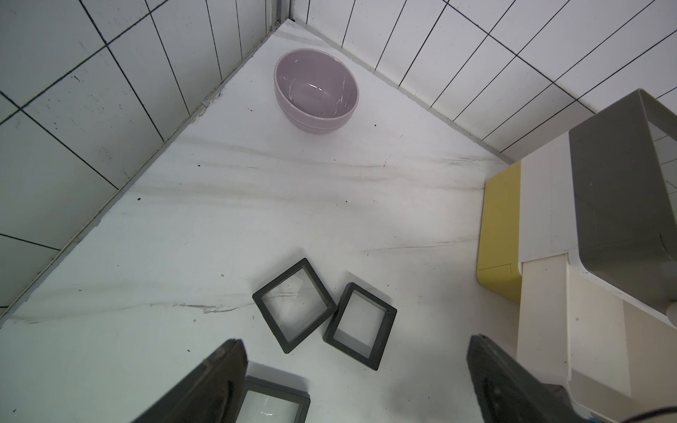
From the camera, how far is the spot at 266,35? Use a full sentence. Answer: From where the picture was taken, the spot at 266,35 is about 44.7 centimetres away.
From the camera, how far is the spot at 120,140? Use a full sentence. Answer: From where the picture was taken, the spot at 120,140 is about 26.7 centimetres away.
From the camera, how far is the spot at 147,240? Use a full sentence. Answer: From where the picture was taken, the spot at 147,240 is about 25.0 centimetres away.
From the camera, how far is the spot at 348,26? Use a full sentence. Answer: From where the picture was taken, the spot at 348,26 is about 43.8 centimetres away.
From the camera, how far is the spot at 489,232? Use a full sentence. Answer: From where the picture was taken, the spot at 489,232 is about 38.7 centimetres away.
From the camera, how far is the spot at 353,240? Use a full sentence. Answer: From where the picture was taken, the spot at 353,240 is about 32.7 centimetres away.
